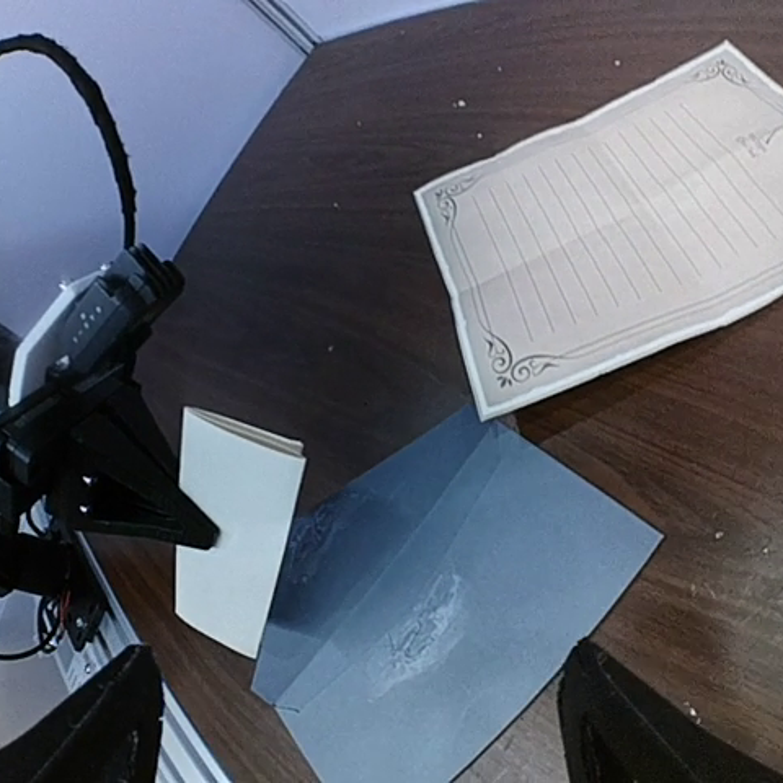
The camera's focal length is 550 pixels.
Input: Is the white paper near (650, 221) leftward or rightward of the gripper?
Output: The white paper near (650, 221)? right.
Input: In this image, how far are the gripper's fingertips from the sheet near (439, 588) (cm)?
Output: 18.8 cm.
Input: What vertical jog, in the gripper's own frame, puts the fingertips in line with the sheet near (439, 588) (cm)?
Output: You'd move 11.4 cm down.
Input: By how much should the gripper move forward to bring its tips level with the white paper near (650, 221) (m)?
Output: Close to 0.219 m.
